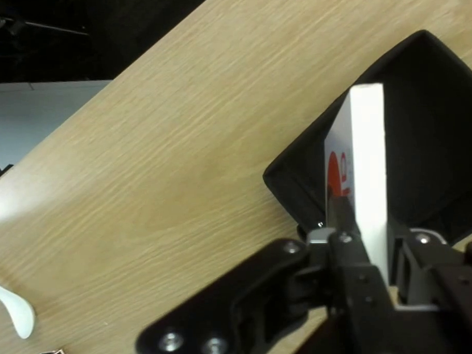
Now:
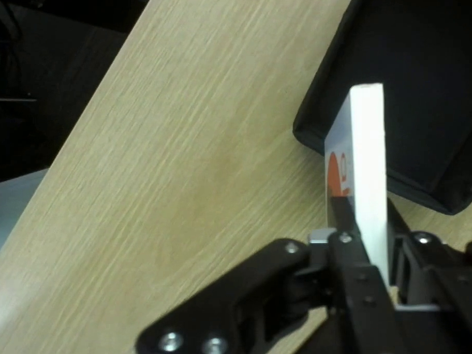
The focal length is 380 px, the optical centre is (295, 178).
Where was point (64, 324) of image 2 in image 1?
[47, 241]
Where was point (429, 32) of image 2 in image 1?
[418, 127]
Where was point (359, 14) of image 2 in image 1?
hidden
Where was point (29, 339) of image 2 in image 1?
[17, 241]
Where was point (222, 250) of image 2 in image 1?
[188, 234]
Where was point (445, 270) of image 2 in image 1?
on the gripper
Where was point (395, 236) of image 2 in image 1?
on the gripper
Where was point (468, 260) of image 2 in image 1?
on the gripper
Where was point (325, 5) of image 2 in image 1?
[338, 70]
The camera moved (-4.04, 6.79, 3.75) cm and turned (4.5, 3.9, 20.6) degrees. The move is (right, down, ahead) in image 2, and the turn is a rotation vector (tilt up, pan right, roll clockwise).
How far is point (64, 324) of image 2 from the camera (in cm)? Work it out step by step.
Match in image 1: (47, 241)
Lens distortion: small
With the camera's turn undone = (47, 241) rotated by (-4.5, -3.9, -20.6) degrees = (49, 370)
Disparity in y = 370 - 324 = 46 px
Pixels from centre = 370 - 178 = 192 px
Depth = (focal length · move down - pixels from centre · move ahead) / disparity = (380 · 6.79 - 192 · 3.75) / 46 = (2580.2 - 720) / 46 = 1860.2 / 46 = 40.4 cm
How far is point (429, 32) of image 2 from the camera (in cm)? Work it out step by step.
Match in image 1: (418, 127)
Lens distortion: small
With the camera's turn undone = (418, 127) rotated by (-4.5, -3.9, -20.6) degrees = (370, 123)
Disparity in y = 123 - 32 = 91 px
Pixels from centre = 123 - 178 = -55 px
Depth = (focal length · move down - pixels from centre · move ahead) / disparity = (380 · 6.79 - (-55) · 3.75) / 91 = (2580.2 - (-206.25)) / 91 = 2786.45 / 91 = 30.6 cm
